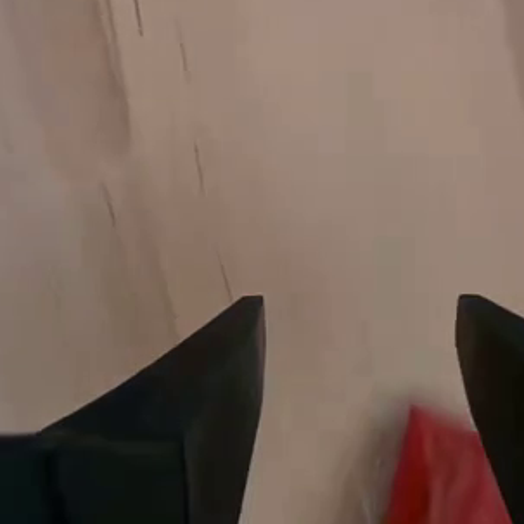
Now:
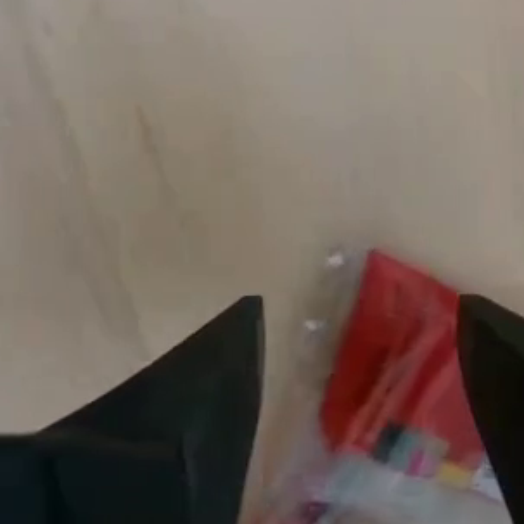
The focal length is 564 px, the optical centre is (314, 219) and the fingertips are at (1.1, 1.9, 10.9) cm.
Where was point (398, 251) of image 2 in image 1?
[433, 405]
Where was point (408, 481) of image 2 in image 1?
out of view
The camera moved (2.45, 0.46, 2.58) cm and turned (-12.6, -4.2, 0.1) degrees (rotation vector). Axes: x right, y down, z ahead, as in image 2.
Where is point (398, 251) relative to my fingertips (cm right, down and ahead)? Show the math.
In image 1: (433, 405)
Lens distortion: small
Without the rotation = (433, 405) rotated by (12.6, 4.2, -0.1) degrees = (471, 277)
Shift in x = 471 - 398 = 73 px
Pixels from centre = 471 - 314 = 157 px
Depth = (focal length × move right - pixels from centre × move ahead) / shift = (564 × 2.45 - 157 × 2.58) / 73 = (1381.8 - 405.06) / 73 = 976.74 / 73 = 13.4 cm
Right of the camera = (x - centre x) × depth / focal length = (398 - 314) × 13.4 / 564 = 2.0 cm
Down from the camera = (y - centre y) × depth / focal length = (251 - 219) × 13.4 / 564 = 0.8 cm
Offset = (right, down, depth) - fingertips = (2.0, 0.8, 13.4) - (1.1, 1.9, 10.9) = (0.9, -1.1, 2.5) cm
Would the fingertips close on that exact spot? no
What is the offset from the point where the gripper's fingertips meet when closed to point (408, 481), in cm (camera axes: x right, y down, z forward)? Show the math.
In image 1: out of view, so can't triangulate
Depth by eye ≈ 13.7 cm
Right of the camera = (x - centre x) × depth / focal length = (408 - 314) × 13.7 / 564 = 2.3 cm
Down from the camera = (y - centre y) × depth / focal length = (481 - 219) × 13.7 / 564 = 6.4 cm
Offset = (right, down, depth) - fingertips = (2.3, 6.4, 13.7) - (1.1, 1.9, 10.9) = (1.2, 4.5, 2.8) cm
Would the fingertips close on that exact spot? no
